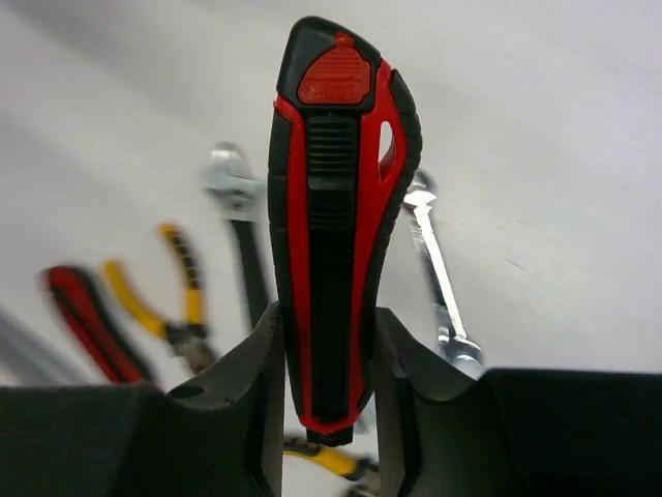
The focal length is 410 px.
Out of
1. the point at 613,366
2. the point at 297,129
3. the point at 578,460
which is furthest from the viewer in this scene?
the point at 613,366

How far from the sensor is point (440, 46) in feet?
0.96

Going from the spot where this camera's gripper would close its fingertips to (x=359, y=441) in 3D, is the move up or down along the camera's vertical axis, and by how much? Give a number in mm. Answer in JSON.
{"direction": "down", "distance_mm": 121}

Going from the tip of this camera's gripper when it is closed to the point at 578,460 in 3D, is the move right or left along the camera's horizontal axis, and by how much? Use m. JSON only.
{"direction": "right", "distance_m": 0.020}

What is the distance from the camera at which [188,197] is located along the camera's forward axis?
1.077ft

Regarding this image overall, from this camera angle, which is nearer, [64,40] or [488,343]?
[488,343]

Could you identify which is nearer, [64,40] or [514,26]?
[514,26]

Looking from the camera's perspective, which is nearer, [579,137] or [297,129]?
[297,129]

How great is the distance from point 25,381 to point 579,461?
0.45m

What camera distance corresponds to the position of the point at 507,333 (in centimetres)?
28.8

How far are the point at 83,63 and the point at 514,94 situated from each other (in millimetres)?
349

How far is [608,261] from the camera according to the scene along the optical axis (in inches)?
10.82

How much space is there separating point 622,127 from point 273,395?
30.2 cm

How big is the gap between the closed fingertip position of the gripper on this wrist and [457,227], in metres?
0.17

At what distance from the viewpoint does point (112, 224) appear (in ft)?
1.12

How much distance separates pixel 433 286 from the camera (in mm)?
296

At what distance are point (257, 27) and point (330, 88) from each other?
266 mm

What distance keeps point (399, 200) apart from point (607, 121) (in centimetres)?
24.5

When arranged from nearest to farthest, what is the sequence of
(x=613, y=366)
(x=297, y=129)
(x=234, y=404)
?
(x=234, y=404) → (x=297, y=129) → (x=613, y=366)

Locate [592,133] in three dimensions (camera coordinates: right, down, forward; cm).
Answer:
(17.5, -8.1, 27.5)

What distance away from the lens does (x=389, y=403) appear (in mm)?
74

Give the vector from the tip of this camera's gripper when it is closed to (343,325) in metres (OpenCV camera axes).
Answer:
(0.004, 0.000, -0.022)

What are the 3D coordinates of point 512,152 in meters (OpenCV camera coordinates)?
(0.124, -0.069, 0.284)

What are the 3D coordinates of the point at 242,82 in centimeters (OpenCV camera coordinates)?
(-7.3, -13.3, 31.8)

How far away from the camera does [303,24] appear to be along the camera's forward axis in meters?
0.09

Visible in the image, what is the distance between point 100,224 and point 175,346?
0.12 m

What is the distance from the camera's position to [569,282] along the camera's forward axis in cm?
28.0
